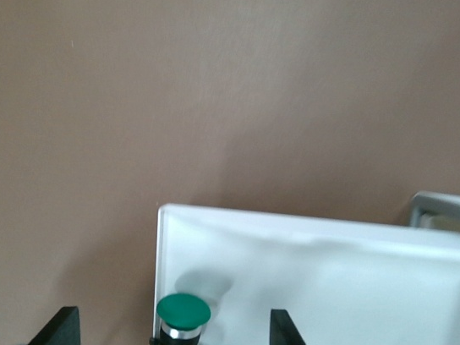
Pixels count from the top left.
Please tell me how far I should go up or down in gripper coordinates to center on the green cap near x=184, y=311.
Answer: Shift 1.5 inches down.
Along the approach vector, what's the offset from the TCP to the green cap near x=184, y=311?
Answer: 3.4 inches ahead.
